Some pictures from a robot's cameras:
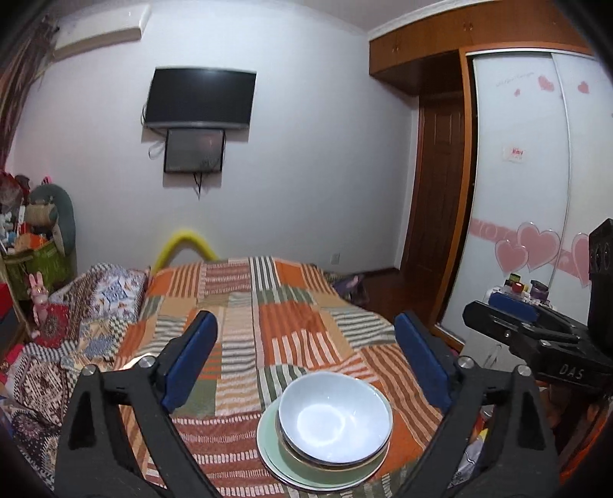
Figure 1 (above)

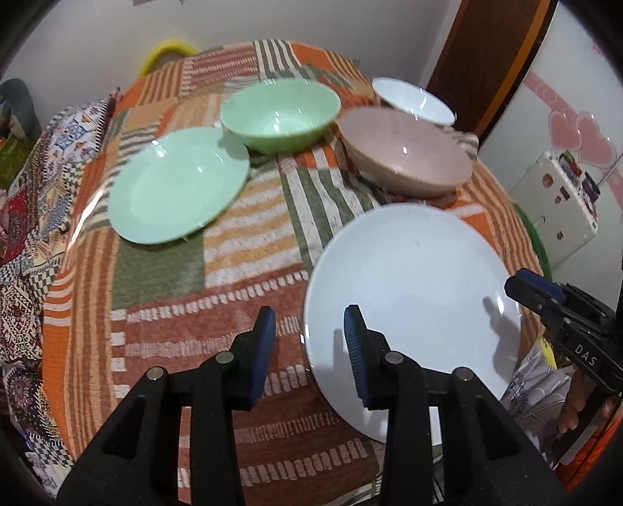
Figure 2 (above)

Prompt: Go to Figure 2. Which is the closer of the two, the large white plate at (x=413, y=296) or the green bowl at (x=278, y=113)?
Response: the large white plate

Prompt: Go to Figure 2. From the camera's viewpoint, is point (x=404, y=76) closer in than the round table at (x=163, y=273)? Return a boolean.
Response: false

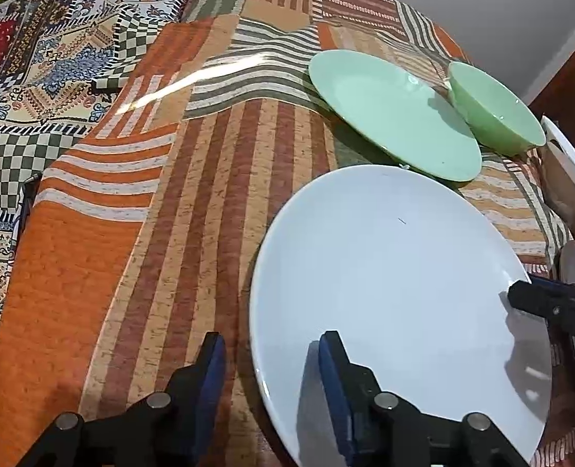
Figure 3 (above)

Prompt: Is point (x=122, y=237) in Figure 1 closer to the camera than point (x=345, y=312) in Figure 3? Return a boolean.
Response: false

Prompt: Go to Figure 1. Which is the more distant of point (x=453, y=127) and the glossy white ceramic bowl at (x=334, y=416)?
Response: point (x=453, y=127)

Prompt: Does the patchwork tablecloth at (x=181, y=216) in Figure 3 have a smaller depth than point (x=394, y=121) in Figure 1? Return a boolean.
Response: true

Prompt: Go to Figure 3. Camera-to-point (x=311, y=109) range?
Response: 0.23 m

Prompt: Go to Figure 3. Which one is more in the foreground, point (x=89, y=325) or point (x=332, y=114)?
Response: point (x=89, y=325)

